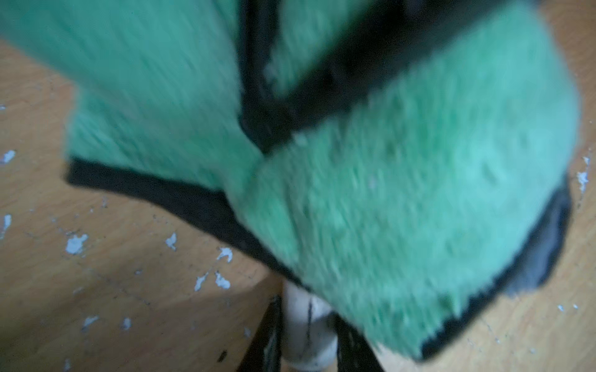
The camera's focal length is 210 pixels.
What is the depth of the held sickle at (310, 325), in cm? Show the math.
Actual span ~ 1.8 cm
Opposite edges: (283, 325), (333, 326)
Apparent span = sqrt((333 - 283)**2 + (326 - 325)**2) = 50 px
Distance = focal length * actual span / apparent span = 210 * 1.8 / 50 = 7.6 cm
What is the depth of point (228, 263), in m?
0.100
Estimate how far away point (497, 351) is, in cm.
10.7
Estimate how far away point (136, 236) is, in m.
0.098
